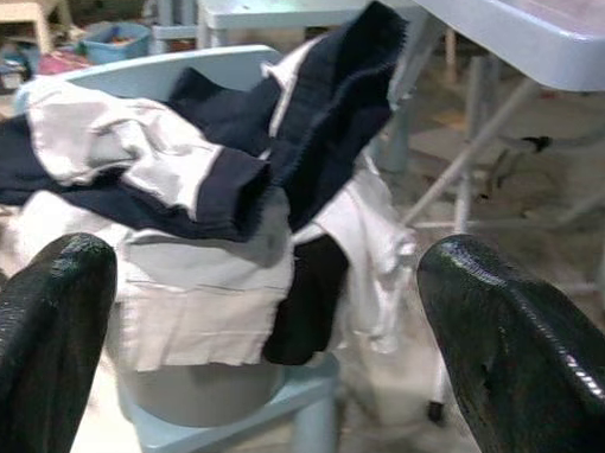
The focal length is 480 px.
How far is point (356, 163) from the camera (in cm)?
43.7
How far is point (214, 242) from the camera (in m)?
0.367
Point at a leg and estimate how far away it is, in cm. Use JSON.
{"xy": [316, 434], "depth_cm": 77.4}
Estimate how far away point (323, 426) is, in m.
0.765
